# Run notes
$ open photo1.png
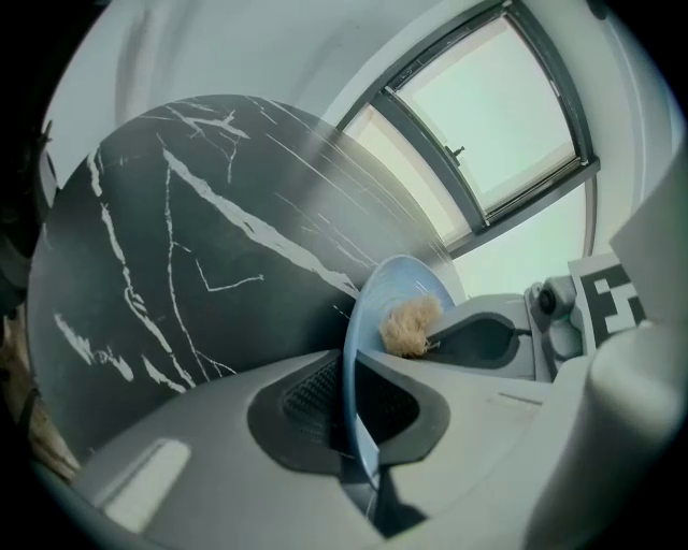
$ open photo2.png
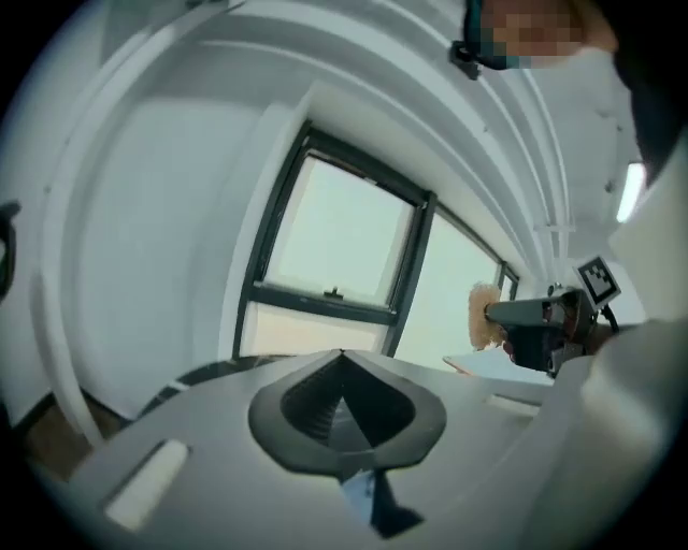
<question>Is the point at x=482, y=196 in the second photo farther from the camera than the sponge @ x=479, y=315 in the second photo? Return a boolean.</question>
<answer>True</answer>
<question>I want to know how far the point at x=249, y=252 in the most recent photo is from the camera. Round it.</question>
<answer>Around 64 cm.</answer>
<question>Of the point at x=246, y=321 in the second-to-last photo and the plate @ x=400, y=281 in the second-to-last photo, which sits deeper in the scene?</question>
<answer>The plate @ x=400, y=281 in the second-to-last photo.</answer>
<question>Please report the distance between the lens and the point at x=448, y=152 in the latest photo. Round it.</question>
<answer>Around 70 cm.</answer>
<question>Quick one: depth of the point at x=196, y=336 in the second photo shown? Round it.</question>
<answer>Around 39 cm.</answer>
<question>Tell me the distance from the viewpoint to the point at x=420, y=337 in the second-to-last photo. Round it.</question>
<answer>Around 12 cm.</answer>
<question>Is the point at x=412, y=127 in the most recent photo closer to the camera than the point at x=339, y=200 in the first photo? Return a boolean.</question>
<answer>False</answer>
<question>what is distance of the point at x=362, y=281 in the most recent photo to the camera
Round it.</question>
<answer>Around 100 cm.</answer>
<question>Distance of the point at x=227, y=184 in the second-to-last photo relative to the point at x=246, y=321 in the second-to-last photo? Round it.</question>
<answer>Around 11 cm.</answer>
